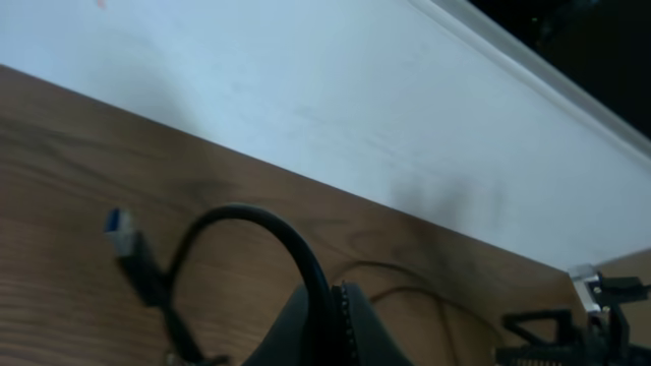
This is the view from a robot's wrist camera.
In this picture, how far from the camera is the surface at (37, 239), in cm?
~37.6 cm.

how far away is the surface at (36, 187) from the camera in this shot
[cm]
~40.1 cm.

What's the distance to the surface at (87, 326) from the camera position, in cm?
~36.1 cm.

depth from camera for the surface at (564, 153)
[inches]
~22.4 in.

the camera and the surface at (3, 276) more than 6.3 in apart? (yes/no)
Yes.

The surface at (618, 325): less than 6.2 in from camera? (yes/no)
No.

